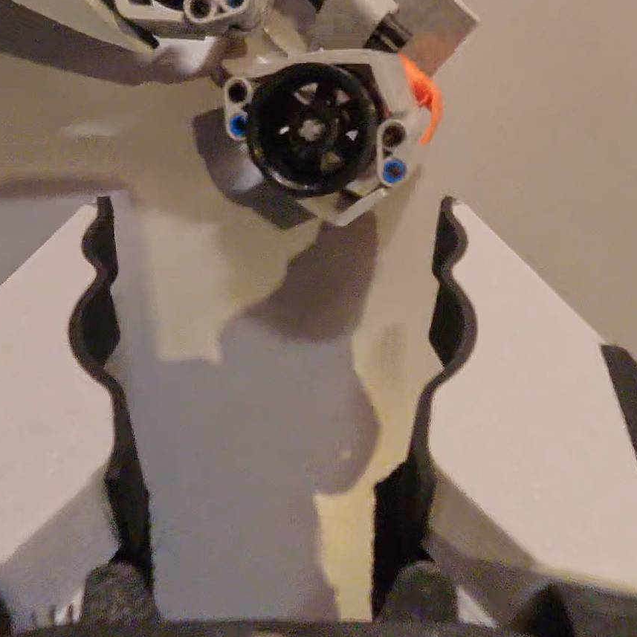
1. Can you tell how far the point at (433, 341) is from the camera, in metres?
0.116
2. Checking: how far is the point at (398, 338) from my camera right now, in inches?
7.6
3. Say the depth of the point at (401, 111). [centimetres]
13.6
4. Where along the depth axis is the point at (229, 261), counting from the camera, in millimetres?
185
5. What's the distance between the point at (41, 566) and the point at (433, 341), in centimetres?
7.6
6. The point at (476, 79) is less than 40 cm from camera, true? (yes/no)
Yes
